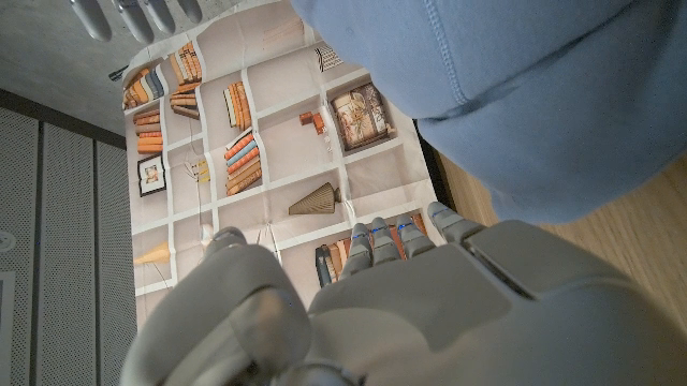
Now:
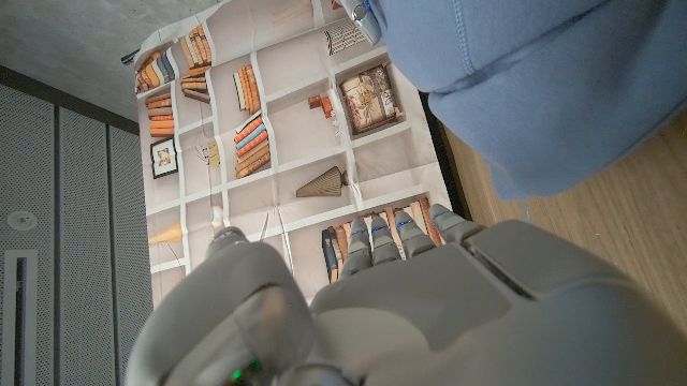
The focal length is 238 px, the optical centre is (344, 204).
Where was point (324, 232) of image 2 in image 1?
[317, 250]
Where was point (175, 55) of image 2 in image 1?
[164, 71]
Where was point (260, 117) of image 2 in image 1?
[251, 133]
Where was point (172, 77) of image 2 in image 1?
[161, 93]
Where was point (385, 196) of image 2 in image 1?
[379, 213]
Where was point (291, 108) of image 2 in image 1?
[282, 125]
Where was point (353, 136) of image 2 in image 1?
[346, 152]
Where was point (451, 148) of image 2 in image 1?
[443, 164]
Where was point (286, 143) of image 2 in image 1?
[277, 159]
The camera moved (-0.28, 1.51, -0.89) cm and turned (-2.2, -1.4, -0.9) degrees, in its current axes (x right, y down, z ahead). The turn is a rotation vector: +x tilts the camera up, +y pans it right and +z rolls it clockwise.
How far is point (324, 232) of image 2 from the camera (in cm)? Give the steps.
Same point in image 1: (317, 250)
Lens distortion: small
Corrected for the turn = (317, 250) rotated by (2.2, 1.4, 0.9) degrees = (322, 240)
Disparity in y = 240 − 232 = 8 px, too small to triangulate
Depth by eye ≈ 56.6 cm
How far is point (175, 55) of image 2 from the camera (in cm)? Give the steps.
Same point in image 1: (164, 71)
Lens distortion: small, but non-square pixels can throw off triangulation
Depth by eye ≈ 76.4 cm
